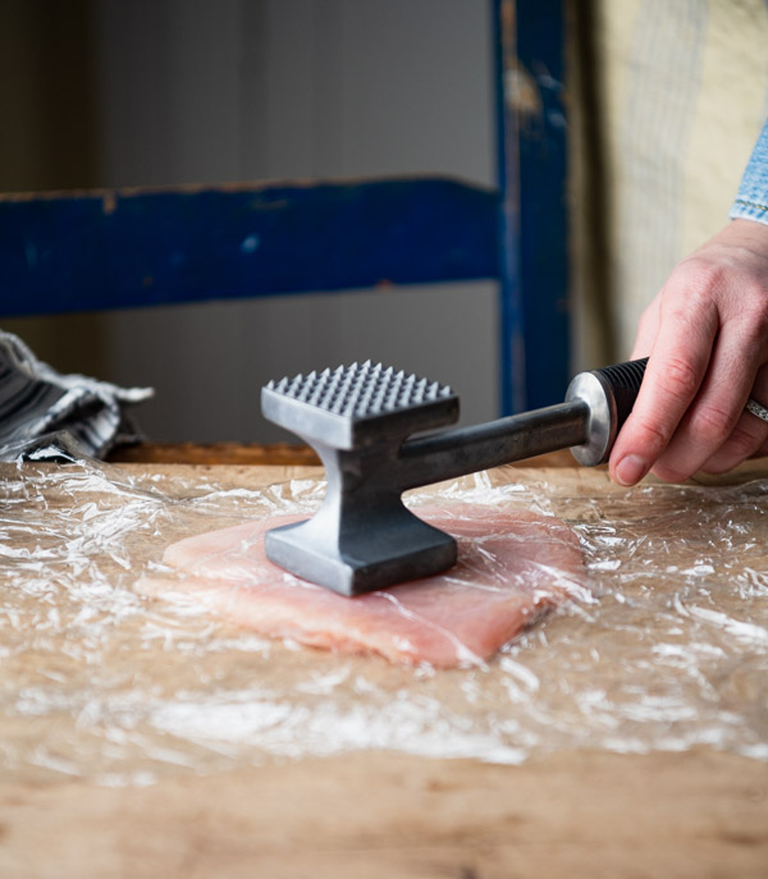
Input: The black rubber handle grip located at <624, 385> — depth? No need to be exact.
Output: 583 millimetres.
Input: From the camera, how far is the pink raw meat located at <391, 614>? No need to be exact.
Output: 515 millimetres.
Input: Please report the distance between the lens and the surface at <639, 578>. No need to be exact.
Output: 551 millimetres.
Input: Tell me how far it is between the surface at <686, 384> and the surface at <726, 439>. No need to be exact.
Output: 43 millimetres.
Input: Which has the larger distance to the camera, the surface at <726, 439> or the surface at <384, 598>?
Output: The surface at <726, 439>.
Input: Range to the surface at <686, 384>? No need to be exact.
Output: 580 millimetres.
